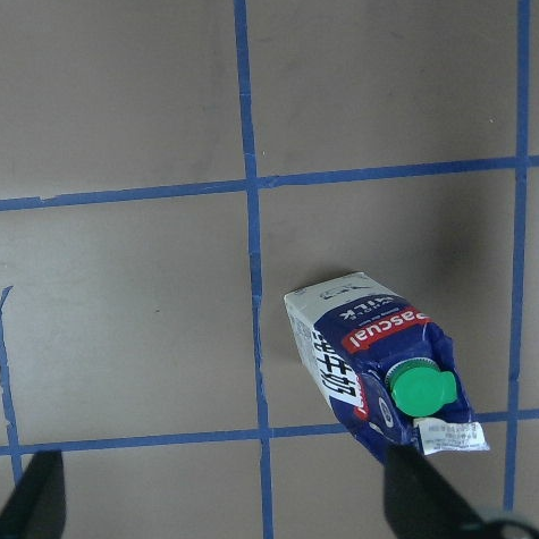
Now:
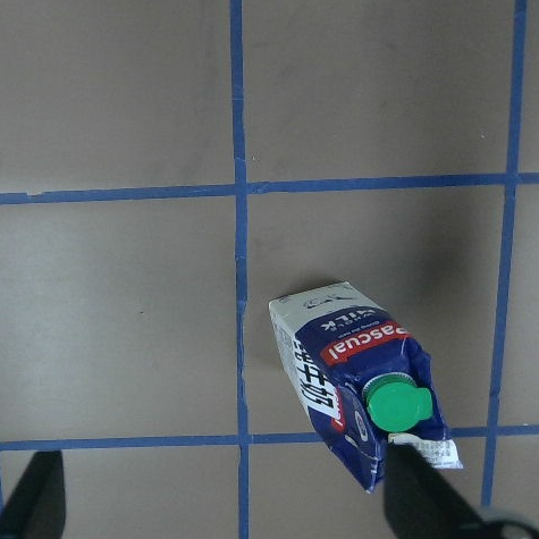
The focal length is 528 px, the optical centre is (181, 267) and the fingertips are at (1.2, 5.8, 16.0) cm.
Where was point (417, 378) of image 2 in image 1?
[439, 362]
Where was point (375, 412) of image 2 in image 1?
[400, 398]
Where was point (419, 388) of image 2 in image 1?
[442, 372]
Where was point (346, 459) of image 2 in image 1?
[372, 446]
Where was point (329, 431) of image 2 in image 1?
[353, 420]
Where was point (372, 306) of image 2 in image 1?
[390, 294]
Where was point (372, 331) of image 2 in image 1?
[393, 318]
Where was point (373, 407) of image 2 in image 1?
[398, 393]
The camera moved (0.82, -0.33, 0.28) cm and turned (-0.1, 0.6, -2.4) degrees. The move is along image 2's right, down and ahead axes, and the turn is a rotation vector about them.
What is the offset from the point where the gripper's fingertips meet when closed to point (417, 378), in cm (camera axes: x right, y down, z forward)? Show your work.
Match in image 1: (439, 362)
Lens distortion: small, but the point shifts too little to triangulate reliably
Estimated depth: about 30.6 cm
Right of the camera = (x - centre x) * depth / focal length = (417 - 181) * 30.6 / 528 = 13.7 cm
Down from the camera = (y - centre y) * depth / focal length = (378 - 267) * 30.6 / 528 = 6.4 cm
From the fingertips = (right, down, depth) - fingertips = (13.7, 6.4, 30.6) - (1.2, 5.8, 16.0) = (12.5, 0.6, 14.6) cm
Would the fingertips close on that exact spot? no
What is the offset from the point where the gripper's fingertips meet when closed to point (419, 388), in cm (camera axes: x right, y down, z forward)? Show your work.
Match in image 1: (442, 372)
Lens distortion: small, but the point shifts too little to triangulate reliably
Estimated depth: about 29.6 cm
Right of the camera = (x - centre x) * depth / focal length = (419 - 181) * 29.6 / 528 = 13.3 cm
Down from the camera = (y - centre y) * depth / focal length = (388 - 267) * 29.6 / 528 = 6.8 cm
From the fingertips = (right, down, depth) - fingertips = (13.3, 6.8, 29.6) - (1.2, 5.8, 16.0) = (12.1, 1.0, 13.6) cm
Would the fingertips close on that exact spot? no
